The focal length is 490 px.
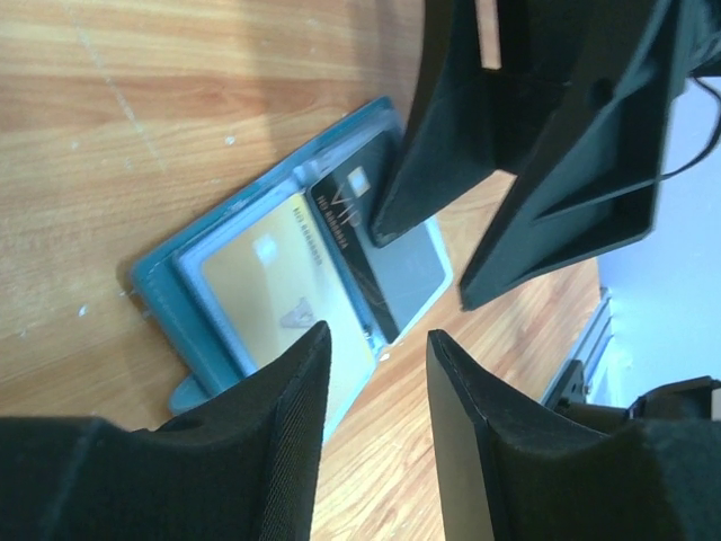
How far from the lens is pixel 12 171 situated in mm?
125

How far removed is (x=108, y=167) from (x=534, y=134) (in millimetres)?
167

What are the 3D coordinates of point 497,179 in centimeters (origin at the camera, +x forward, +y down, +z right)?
(36.8, -6.9, 10.5)

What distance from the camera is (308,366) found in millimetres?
110

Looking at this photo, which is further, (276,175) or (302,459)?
(276,175)

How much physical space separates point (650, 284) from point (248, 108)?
0.661 metres

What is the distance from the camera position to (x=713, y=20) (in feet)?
0.608

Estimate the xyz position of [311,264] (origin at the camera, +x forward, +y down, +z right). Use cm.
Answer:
(19.2, -0.2, -1.9)

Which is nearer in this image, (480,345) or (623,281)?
(480,345)

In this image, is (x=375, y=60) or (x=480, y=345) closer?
(x=375, y=60)

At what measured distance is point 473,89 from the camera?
0.211m

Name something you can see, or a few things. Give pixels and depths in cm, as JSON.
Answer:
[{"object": "gold card", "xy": [267, 283], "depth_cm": 17.5}, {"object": "teal card holder", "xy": [163, 295], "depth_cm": 14.8}, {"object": "black card", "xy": [350, 220], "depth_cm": 20.8}]

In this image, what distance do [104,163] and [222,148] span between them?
0.042 metres

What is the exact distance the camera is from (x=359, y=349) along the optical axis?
0.704 feet

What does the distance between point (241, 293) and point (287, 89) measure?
0.089m

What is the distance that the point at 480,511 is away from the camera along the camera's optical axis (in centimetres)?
7.0

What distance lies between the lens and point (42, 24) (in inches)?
5.13

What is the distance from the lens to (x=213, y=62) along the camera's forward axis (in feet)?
0.563
